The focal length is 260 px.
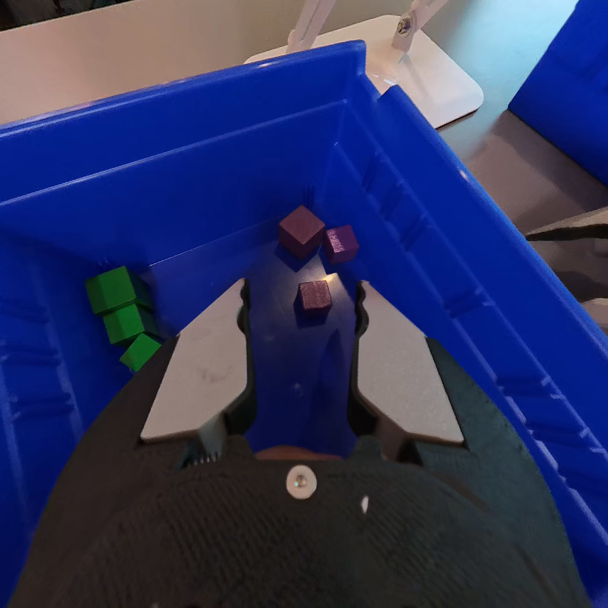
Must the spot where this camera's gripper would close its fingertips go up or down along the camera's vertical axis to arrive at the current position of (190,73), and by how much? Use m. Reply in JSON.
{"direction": "up", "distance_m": 0.218}

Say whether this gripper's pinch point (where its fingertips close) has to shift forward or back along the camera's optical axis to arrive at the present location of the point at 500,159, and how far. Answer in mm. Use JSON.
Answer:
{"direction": "forward", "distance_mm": 103}

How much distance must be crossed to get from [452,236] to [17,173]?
0.200m

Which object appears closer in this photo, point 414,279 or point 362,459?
point 362,459

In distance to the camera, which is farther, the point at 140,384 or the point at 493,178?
the point at 493,178

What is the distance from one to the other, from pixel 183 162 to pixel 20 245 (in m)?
0.096

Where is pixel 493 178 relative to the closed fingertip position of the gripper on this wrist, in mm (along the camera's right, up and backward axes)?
(184, 107, -95)

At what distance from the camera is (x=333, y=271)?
0.668 ft

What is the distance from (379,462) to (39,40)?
1.490 ft

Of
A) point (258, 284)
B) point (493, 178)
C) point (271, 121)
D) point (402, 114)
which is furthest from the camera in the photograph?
point (493, 178)

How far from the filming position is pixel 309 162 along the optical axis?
0.599ft

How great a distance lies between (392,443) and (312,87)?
0.171 metres

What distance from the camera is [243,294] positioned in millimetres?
119

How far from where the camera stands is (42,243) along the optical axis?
0.465 feet

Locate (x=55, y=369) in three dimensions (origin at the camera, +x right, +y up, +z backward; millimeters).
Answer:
(-118, -31, -121)

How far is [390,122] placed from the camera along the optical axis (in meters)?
0.128

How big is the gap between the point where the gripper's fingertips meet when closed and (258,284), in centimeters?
5.5

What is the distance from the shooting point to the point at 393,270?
171mm

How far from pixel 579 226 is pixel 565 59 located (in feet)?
0.560

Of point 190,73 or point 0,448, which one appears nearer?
point 0,448

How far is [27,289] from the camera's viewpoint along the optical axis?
12.7 centimetres

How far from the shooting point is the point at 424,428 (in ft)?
0.206

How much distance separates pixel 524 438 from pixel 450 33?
0.443 meters

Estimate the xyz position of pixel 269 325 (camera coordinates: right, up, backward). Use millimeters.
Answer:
(-26, -16, -187)

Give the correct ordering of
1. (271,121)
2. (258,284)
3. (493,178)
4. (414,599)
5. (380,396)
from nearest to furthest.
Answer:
(414,599), (380,396), (271,121), (258,284), (493,178)

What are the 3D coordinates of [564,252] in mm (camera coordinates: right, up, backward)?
(232, 46, -227)

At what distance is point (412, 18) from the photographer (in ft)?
0.859
